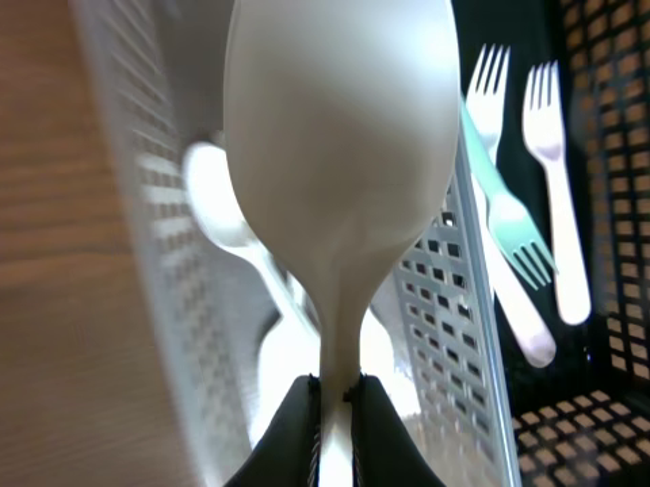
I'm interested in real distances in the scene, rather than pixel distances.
[request] How far do you reckon pixel x=470, y=20 is from pixel x=591, y=145? A rough figure will do.
[reply] ~102mm
[request] From this vantage point, how far off is pixel x=463, y=222? A rough figure will do.
[reply] ~174mm
[request] What is the distance between the camera and pixel x=470, y=20? A rough figure will do.
[reply] ~254mm
[request] I'd like the distance from the camera to pixel x=119, y=426. A rough figure will do.
[reply] ~246mm
[request] What's the depth of pixel x=591, y=426 in this frame? A rough figure will do.
[reply] ~246mm
[request] Determine whether pixel x=549, y=374 is located at a distance greater than 600mm from the camera. True or false?
[reply] False
